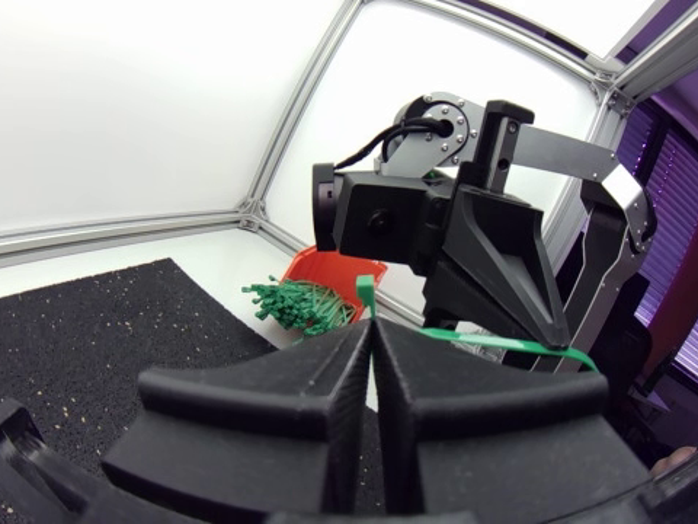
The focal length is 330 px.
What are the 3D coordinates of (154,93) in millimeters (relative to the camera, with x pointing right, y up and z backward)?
(-348, 284, -451)

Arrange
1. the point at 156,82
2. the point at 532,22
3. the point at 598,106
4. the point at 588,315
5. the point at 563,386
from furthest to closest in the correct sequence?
1. the point at 598,106
2. the point at 532,22
3. the point at 156,82
4. the point at 588,315
5. the point at 563,386

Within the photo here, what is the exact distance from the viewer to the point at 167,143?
54.8 cm

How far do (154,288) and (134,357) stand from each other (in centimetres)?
15.3

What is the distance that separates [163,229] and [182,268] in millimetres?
124

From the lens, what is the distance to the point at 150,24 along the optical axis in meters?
0.35

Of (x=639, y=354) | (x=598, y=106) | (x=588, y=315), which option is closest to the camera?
(x=588, y=315)

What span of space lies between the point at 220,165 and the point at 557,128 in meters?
0.81

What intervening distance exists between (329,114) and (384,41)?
9.66 inches

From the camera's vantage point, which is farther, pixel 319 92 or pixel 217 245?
pixel 319 92

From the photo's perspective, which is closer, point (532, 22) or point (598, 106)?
point (532, 22)

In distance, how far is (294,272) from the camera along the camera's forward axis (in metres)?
0.56

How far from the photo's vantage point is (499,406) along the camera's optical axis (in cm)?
3.7

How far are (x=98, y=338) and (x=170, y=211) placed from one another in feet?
1.34

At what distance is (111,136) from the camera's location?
418 millimetres

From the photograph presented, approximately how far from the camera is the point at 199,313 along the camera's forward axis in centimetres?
46.3

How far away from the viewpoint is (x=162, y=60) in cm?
42.0

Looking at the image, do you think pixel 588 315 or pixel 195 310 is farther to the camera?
pixel 195 310

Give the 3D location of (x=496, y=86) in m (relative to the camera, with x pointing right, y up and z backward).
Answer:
(0.345, 0.411, -0.642)

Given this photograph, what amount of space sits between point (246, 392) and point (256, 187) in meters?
0.89

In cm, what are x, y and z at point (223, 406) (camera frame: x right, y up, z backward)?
(-1.7, -2.0, -4.0)

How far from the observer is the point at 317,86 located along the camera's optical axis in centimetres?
78.9

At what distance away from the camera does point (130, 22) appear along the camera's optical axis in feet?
1.03
